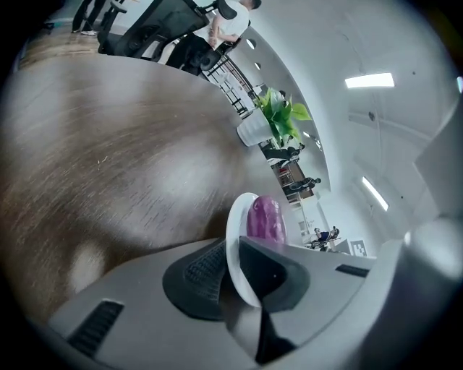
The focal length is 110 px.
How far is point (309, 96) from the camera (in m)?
2.332
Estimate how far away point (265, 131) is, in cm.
29.2
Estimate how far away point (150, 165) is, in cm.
8.9
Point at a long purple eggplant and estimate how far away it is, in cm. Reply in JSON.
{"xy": [265, 224], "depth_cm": 11.9}
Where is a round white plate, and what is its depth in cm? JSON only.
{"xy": [232, 244], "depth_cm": 8.3}
